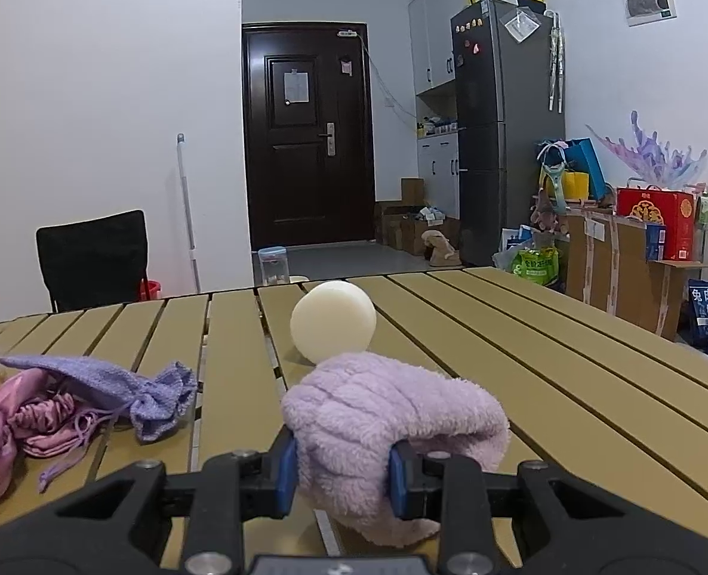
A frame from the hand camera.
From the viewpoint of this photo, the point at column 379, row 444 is 0.11 m away.
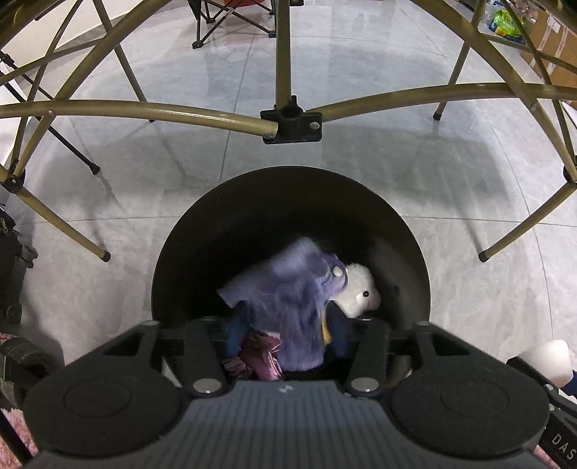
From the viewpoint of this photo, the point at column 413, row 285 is 0.21 m away.
